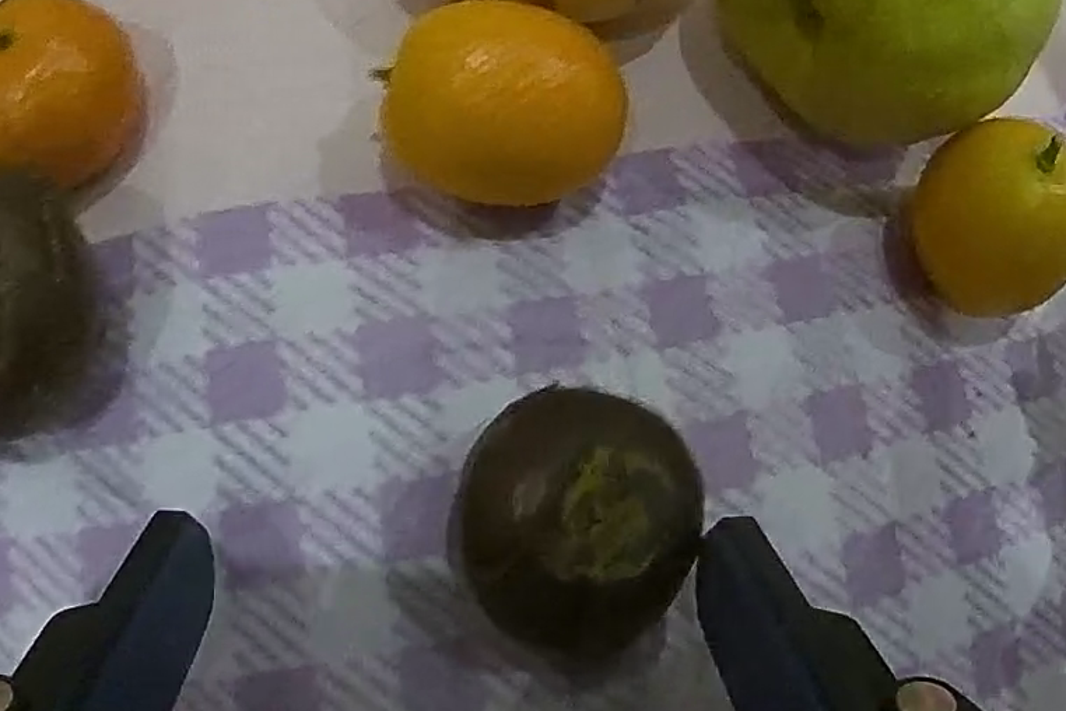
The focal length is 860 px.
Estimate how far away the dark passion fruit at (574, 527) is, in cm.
12.0
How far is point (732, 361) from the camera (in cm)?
14.6
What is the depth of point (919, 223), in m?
0.143
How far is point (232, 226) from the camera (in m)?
0.149
